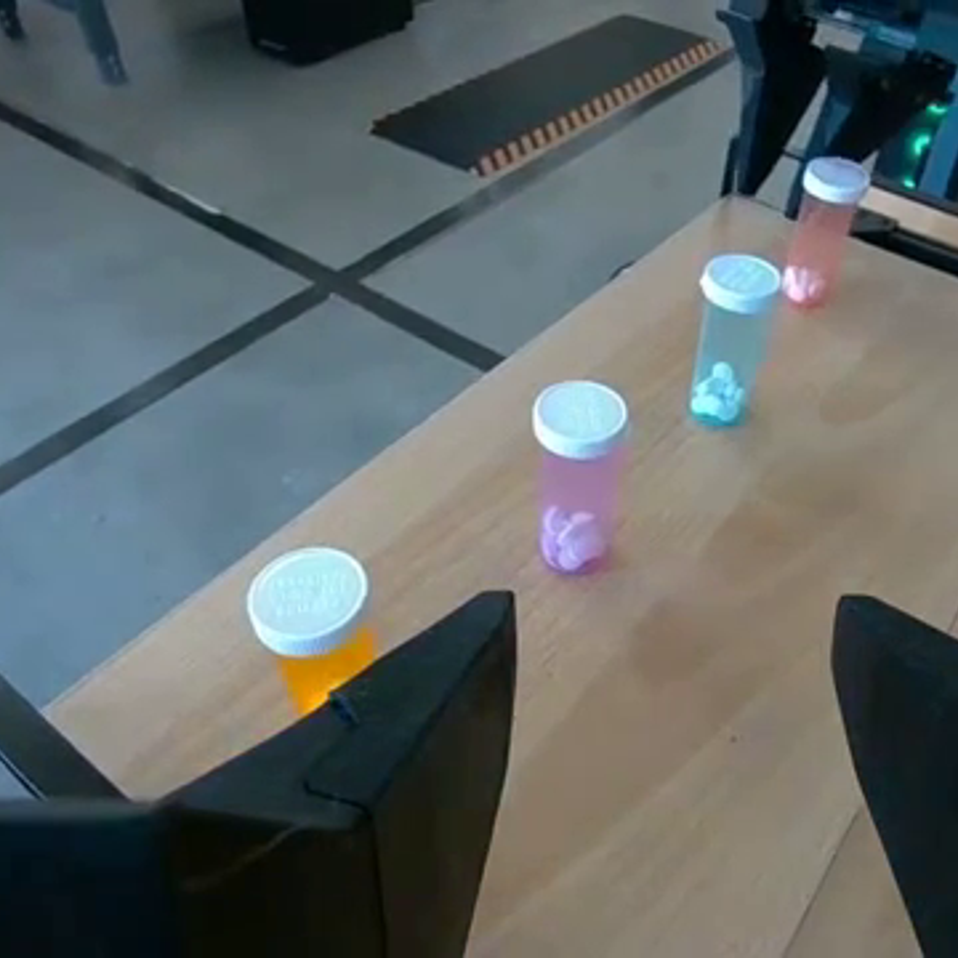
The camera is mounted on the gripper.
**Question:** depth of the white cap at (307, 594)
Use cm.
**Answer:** 19.3cm

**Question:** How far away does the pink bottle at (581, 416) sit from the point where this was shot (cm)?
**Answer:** 24.2cm

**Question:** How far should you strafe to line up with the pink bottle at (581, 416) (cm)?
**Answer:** left 1.9cm

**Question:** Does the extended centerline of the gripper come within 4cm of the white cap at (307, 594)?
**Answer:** no

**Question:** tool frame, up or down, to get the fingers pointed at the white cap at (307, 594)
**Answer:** down

